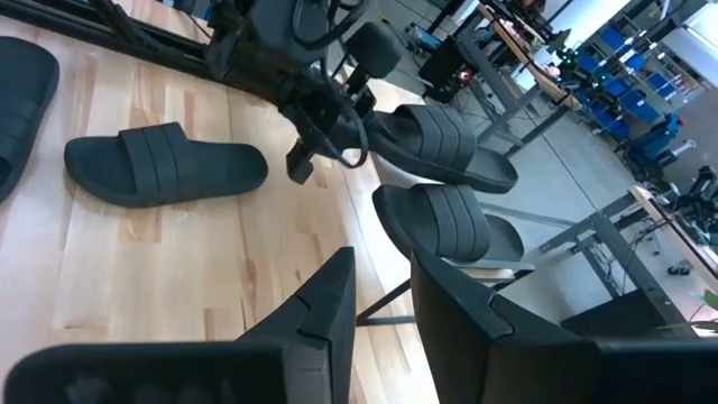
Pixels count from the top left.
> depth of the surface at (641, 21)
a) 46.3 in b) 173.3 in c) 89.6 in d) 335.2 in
b
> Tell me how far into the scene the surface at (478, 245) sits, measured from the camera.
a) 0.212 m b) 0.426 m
b
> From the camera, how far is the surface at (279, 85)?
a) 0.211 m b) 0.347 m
b
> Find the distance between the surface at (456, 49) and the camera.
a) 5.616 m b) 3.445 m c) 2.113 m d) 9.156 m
b
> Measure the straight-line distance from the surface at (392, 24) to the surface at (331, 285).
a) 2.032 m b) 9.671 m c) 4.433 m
c
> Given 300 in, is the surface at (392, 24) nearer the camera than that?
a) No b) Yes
b
